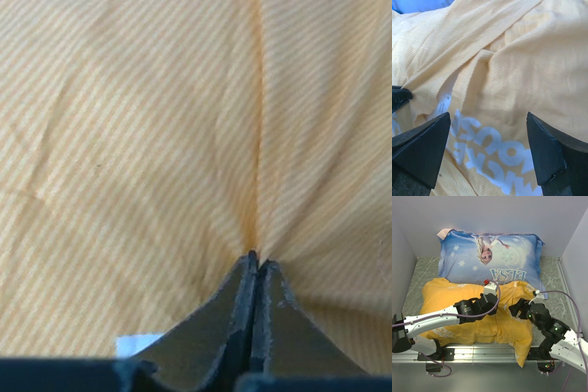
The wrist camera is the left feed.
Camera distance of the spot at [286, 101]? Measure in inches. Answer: It's 6.0 inches away.
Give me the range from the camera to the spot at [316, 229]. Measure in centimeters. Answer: About 15.2 centimeters.
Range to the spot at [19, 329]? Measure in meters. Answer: Close to 0.138 meters.
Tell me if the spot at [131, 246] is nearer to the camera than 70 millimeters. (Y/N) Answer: N.
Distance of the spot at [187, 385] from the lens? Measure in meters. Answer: Looks like 0.066 meters.
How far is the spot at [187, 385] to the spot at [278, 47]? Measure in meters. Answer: The distance is about 0.112 meters.
